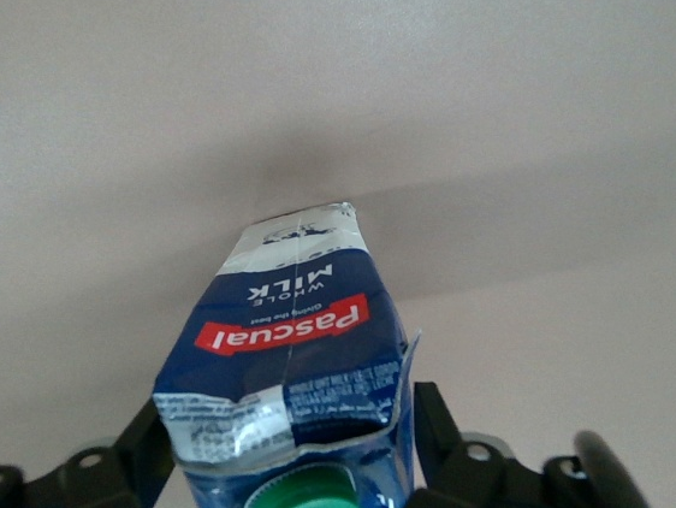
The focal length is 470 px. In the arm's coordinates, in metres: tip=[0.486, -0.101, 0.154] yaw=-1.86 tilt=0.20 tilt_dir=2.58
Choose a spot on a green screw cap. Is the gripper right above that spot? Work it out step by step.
Green screw cap: at (319, 489)
Going straight down, the gripper lands at: (298, 396)
Offset right in the image ~ 0.010 m
Offset up in the image ~ 0.007 m (as if seen from straight overhead; perspective puts the point's pixel below the landing spot)
Image right, in the arm's axes = (cos(yaw), sin(yaw)) = (cos(-1.86), sin(-1.86)) = (-0.285, -0.958)
Image up, in the arm's axes = (-sin(yaw), cos(yaw)) = (0.958, -0.285)
Move = offset right * image right + offset up * image up = 0.010 * (-0.285, -0.958) + 0.007 * (0.958, -0.285) = (0.004, -0.012) m
Goal = tip + move = (0.486, -0.101) + (0.004, -0.012) = (0.490, -0.113) m
Length of the move = sqrt(0.004**2 + (-0.012)**2) = 0.013 m
Lined up (within 0.02 m)? 0.013 < 0.02, so yes
